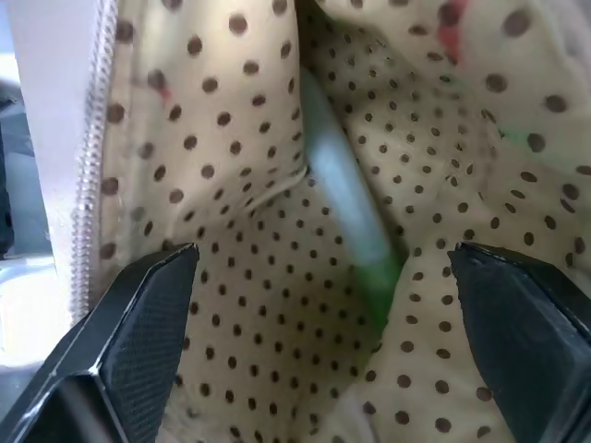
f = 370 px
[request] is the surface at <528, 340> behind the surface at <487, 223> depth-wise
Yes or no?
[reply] no
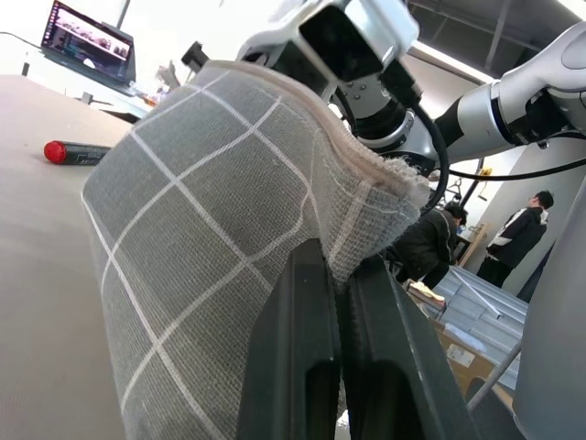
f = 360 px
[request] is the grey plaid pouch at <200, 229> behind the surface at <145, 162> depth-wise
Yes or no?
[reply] no
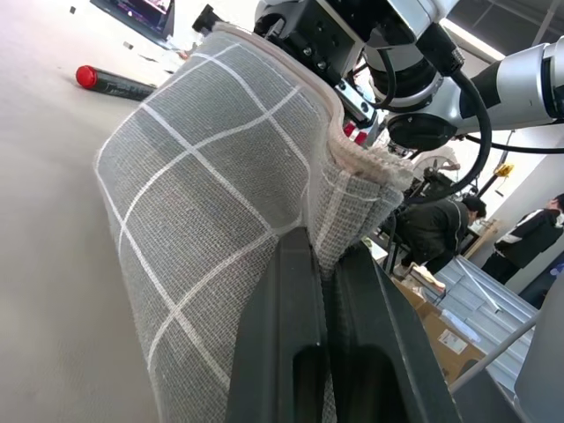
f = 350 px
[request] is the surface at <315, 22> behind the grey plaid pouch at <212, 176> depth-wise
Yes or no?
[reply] yes
